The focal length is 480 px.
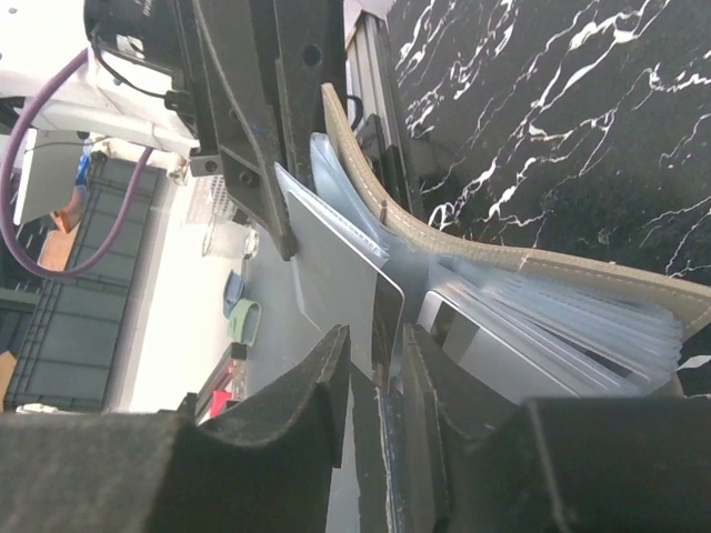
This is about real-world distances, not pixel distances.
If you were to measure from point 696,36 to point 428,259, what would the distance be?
20.8 centimetres

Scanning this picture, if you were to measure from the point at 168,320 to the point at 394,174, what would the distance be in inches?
84.41

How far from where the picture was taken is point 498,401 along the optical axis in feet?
0.27

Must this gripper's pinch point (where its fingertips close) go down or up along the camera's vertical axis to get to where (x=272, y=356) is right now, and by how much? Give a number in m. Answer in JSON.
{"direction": "down", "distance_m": 0.117}

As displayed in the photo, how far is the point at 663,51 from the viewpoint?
247mm

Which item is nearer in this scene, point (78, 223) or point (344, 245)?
point (344, 245)

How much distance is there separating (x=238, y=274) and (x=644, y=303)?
0.97 m

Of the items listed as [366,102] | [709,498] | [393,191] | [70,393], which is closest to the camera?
[709,498]

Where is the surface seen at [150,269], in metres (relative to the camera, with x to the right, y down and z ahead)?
(-1.039, 0.015, 2.505)

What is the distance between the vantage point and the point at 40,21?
35.0 cm

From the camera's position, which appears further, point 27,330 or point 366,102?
point 27,330

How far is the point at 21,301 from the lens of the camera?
2442 mm

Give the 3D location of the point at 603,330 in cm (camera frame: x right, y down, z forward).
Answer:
(7.0, 1.8, 13.1)

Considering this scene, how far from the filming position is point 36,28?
0.35 metres

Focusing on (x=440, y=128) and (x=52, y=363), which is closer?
(x=440, y=128)

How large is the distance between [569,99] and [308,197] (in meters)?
0.23

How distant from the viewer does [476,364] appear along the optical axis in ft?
0.50

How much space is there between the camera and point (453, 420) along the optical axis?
0.234ft

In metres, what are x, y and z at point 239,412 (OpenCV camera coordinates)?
(-0.019, 0.024, 0.080)

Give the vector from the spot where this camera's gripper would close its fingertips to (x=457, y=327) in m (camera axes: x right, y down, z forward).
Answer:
(0.026, -0.001, 0.001)

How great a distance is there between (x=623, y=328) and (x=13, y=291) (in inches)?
114.29

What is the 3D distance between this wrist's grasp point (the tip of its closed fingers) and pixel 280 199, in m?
0.06

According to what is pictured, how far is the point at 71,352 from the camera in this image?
2133mm

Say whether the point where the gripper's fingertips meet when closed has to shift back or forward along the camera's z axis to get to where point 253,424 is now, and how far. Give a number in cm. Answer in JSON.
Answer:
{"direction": "back", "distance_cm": 7.6}

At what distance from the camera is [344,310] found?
6.94 inches

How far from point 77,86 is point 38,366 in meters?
2.10

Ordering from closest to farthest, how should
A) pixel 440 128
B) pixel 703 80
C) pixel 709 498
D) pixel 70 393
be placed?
pixel 709 498
pixel 703 80
pixel 440 128
pixel 70 393
